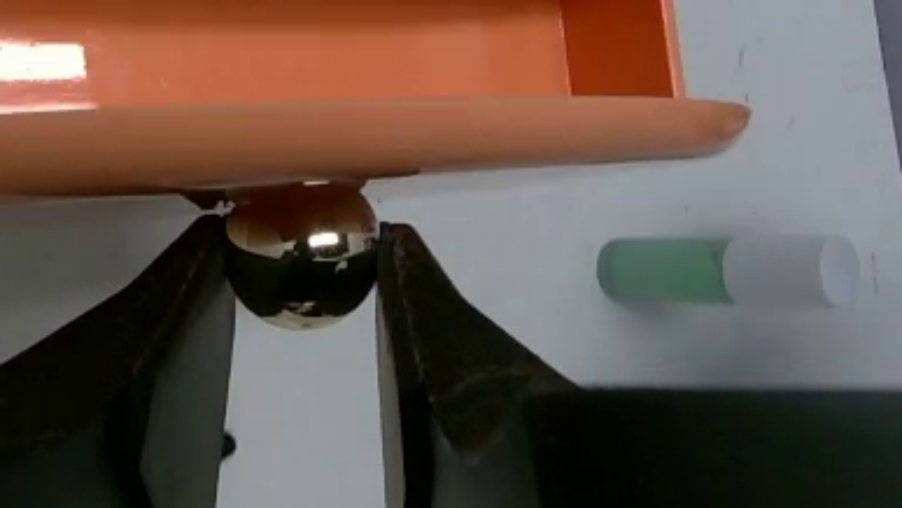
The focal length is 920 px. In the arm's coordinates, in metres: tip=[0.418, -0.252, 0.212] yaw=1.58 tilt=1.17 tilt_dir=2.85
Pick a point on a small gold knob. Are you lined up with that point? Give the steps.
Small gold knob: pixel (301, 250)
Where the gripper would land if it went straight down: (306, 242)
Error right in the image ≈ -0.011 m
Error up in the image ≈ -0.003 m
Image right, in the arm's axes = (cos(yaw), sin(yaw)) = (cos(1.58), sin(1.58)) = (-0.009, 1.000)
Image up, in the arm's axes = (-sin(yaw), cos(yaw)) = (-1.000, -0.009)
Move = error right × image right + error up × image up = -0.011 × (-0.009, 1.000) + (-0.003) × (-1.000, -0.009) = (0.003, -0.011) m
New position = tip + move = (0.418, -0.252) + (0.003, -0.011) = (0.421, -0.263) m
Length of the move = √(0.003² + (-0.011)²) = 0.011 m
Lined up (within 0.02 m)? 0.011 < 0.02, so yes
